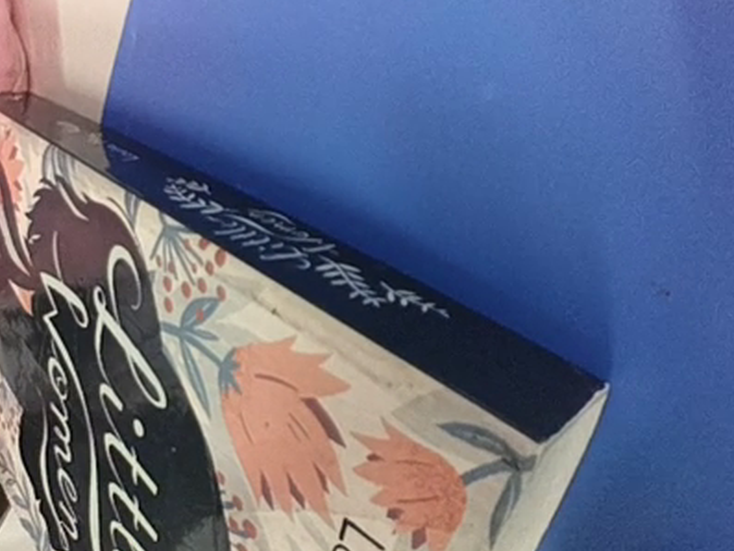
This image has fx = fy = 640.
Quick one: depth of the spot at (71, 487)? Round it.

15 cm.

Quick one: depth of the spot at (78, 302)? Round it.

13 cm.

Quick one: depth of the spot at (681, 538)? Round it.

8 cm.

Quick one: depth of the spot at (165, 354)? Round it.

11 cm.

